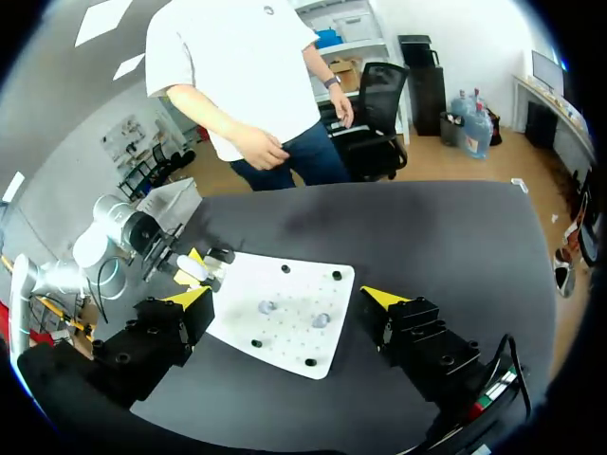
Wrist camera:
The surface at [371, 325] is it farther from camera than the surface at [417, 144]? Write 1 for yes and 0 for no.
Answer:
0
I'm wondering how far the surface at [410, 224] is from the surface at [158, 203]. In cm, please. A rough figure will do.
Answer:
87cm
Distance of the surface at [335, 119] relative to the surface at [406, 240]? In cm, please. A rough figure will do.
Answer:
183cm
